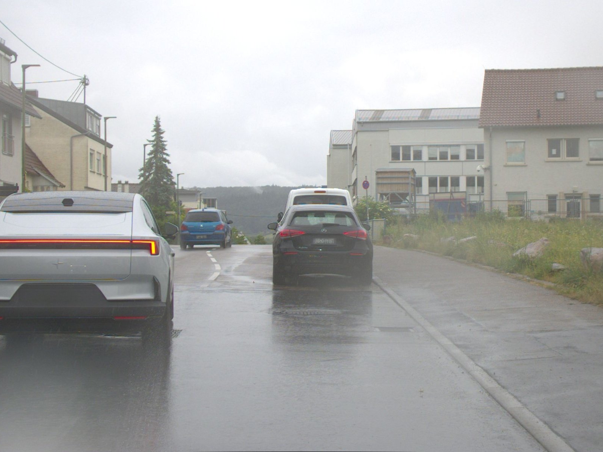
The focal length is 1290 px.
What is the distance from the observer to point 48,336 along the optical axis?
36.8ft

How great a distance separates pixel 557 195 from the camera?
255 ft

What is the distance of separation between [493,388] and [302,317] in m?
12.3

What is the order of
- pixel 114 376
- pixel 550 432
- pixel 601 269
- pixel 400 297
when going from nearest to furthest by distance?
pixel 550 432
pixel 114 376
pixel 601 269
pixel 400 297

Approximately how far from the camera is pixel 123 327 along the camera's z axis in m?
11.3

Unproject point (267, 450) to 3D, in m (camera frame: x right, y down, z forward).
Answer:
(-0.21, 1.35, 7.82)

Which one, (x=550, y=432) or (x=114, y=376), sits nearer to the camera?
(x=550, y=432)

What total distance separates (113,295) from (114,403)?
3.08ft

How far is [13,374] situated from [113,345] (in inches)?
36.5

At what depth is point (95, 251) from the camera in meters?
11.4

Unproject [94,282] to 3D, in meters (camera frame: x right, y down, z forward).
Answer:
(-1.81, 0.49, 11.29)

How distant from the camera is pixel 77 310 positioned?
11212 mm

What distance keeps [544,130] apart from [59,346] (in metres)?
69.3

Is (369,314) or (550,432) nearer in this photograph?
(550,432)

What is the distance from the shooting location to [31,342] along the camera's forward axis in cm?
1113

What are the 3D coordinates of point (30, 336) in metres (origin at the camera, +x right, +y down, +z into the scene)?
(-2.38, 0.97, 11.34)

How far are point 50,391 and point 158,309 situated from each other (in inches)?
46.4

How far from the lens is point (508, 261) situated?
2646 centimetres

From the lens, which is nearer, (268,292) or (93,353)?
(93,353)

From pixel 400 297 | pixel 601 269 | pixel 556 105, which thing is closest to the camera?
pixel 601 269

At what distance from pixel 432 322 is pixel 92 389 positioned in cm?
579

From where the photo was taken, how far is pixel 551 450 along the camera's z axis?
25.8ft

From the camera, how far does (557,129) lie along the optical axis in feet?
256
